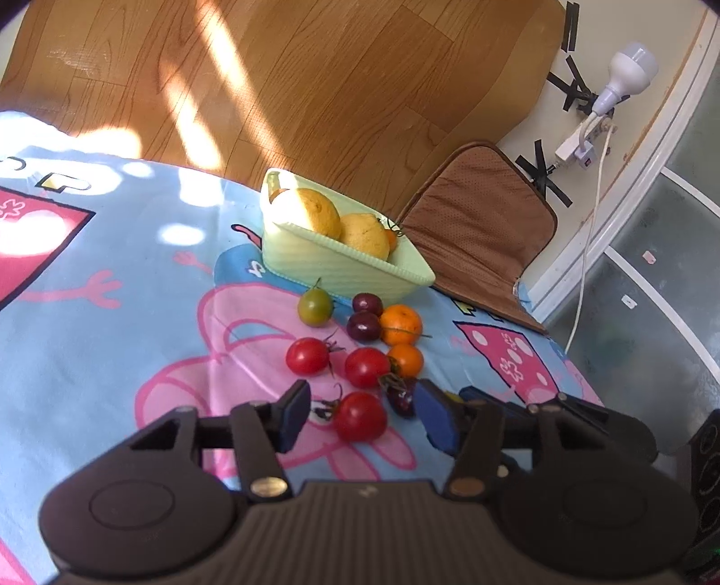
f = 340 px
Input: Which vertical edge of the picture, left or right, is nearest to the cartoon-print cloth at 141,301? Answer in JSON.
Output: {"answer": "left"}
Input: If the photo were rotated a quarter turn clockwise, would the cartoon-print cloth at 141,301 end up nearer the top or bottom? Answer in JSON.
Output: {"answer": "top"}
